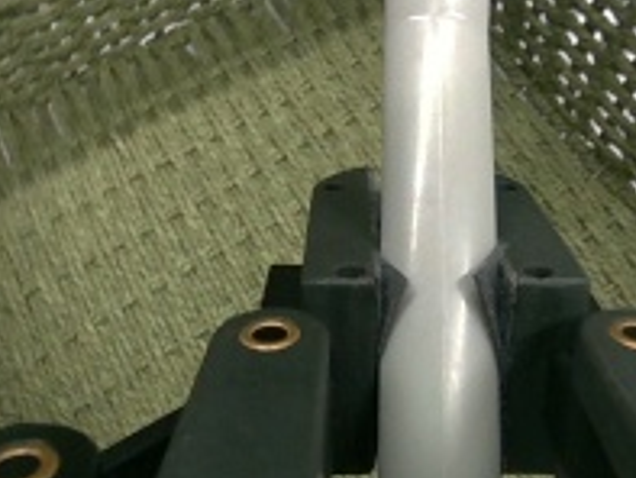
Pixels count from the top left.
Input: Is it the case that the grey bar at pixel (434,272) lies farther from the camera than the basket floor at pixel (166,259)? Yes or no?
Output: No
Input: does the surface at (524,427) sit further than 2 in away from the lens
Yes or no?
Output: Yes
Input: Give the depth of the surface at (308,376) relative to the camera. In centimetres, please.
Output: 7.3 cm
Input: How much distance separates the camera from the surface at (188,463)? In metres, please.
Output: 0.061 m
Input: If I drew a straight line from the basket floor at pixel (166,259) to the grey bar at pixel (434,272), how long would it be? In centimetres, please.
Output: 21.4 cm
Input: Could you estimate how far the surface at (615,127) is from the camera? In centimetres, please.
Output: 26.2 cm
